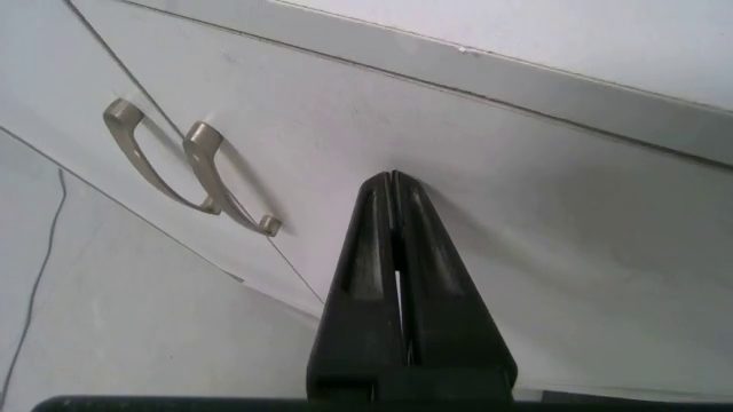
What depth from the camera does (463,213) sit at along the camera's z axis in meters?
0.161

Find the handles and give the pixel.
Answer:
[207,166]

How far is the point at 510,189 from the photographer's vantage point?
0.135 metres

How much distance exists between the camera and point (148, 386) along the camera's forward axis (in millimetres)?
929

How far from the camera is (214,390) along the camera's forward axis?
91.0 centimetres

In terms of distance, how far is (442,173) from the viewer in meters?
0.143
